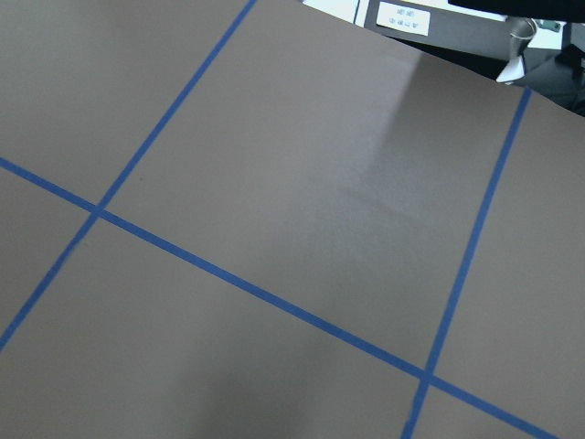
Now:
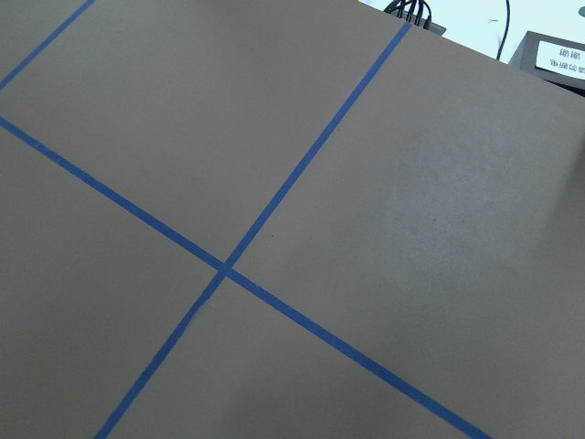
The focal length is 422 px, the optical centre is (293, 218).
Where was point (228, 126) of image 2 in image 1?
[98, 86]
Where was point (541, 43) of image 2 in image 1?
[381, 3]
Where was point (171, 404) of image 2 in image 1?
[51, 330]
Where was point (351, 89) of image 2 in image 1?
[211, 47]
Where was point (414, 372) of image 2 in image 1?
[266, 278]
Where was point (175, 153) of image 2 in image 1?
[47, 112]
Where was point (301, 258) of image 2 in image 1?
[167, 195]
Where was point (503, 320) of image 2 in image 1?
[340, 230]
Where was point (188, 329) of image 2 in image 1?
[65, 265]
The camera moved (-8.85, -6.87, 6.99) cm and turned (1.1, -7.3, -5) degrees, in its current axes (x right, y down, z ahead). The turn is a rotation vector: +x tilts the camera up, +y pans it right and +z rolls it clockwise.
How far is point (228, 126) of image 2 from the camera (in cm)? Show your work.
In image 1: (98, 86)
Lens distortion: small
Corrected for the turn = (98, 86) rotated by (-1.1, 7.3, 5) degrees = (172, 87)
Parallax in x = 172 - 228 = -56 px
Pixels from centre = 172 - 293 = -121 px
Depth = (focal length * move right - pixels from centre * move ahead) / parallax = (422 * (-8.85) - (-121) * 6.99) / (-56) = (-3734.7 - (-845.79)) / (-56) = -2888.91 / (-56) = 51.6 cm
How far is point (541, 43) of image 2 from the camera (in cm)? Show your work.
In image 1: (381, 3)
Lens distortion: small
Corrected for the turn = (381, 3) rotated by (-1.1, 7.3, 5) degrees = (457, 16)
Parallax in x = 457 - 541 = -84 px
Pixels from centre = 457 - 293 = 164 px
Depth = (focal length * move right - pixels from centre * move ahead) / parallax = (422 * (-8.85) - 164 * 6.99) / (-84) = (-3734.7 - 1146.36) / (-84) = -4881.06 / (-84) = 58.1 cm
